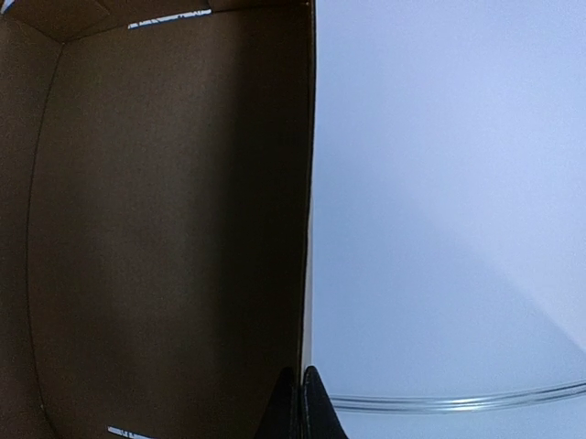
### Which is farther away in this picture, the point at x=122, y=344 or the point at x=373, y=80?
The point at x=373, y=80

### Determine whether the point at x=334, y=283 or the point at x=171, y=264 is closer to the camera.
The point at x=171, y=264

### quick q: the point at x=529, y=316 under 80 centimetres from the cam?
Yep

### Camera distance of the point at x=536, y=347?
55.0 centimetres

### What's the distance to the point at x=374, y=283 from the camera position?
63.2 centimetres

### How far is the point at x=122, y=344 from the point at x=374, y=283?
55.5 centimetres

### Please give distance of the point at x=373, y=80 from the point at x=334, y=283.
42.7 centimetres

